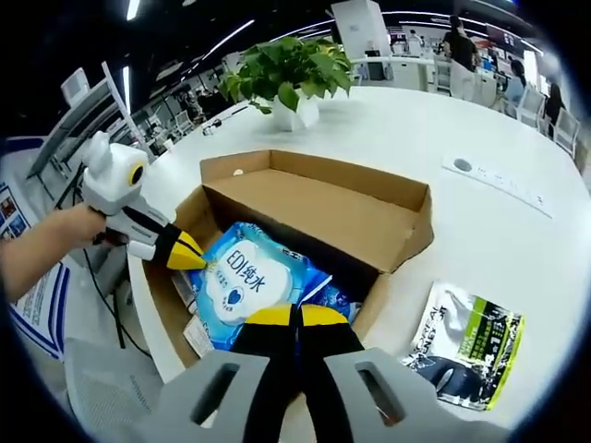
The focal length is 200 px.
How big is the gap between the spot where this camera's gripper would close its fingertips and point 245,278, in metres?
0.068

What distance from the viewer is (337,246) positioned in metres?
0.143

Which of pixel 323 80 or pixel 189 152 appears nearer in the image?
pixel 323 80

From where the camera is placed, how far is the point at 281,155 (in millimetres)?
356

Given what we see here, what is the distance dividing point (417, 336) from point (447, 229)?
0.146m

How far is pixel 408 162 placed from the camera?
1.019 ft

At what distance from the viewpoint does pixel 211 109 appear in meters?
2.404

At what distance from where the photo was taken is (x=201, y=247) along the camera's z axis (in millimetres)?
311

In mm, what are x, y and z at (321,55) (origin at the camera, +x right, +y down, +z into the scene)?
(60, -384, 339)

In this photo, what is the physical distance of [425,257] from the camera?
19.3 cm

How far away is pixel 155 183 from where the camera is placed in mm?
728

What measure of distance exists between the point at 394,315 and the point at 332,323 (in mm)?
129

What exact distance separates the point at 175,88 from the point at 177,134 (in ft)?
6.909

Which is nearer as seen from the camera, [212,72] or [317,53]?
[317,53]

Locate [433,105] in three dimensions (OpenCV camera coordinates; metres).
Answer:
(0.475, -0.390, 0.464)

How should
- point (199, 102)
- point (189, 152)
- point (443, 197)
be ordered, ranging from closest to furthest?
point (443, 197) → point (189, 152) → point (199, 102)

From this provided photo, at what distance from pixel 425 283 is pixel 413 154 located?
264mm

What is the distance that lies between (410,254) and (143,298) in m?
0.442

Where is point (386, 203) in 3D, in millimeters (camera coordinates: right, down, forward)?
(122, -20, 244)

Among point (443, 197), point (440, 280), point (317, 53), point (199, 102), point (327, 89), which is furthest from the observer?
point (199, 102)

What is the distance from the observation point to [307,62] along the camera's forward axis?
1.219 feet

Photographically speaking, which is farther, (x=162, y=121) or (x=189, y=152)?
(x=162, y=121)

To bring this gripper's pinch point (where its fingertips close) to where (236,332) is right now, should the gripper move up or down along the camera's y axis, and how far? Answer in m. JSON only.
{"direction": "down", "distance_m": 0.034}

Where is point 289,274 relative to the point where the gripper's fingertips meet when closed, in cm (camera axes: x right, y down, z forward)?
(-1.7, -1.2, 1.8)

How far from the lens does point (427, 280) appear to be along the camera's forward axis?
176 mm

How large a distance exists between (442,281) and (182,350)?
275 mm

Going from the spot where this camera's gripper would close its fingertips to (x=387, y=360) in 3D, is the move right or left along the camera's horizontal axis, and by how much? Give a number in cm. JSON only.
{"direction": "right", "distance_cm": 2.1}
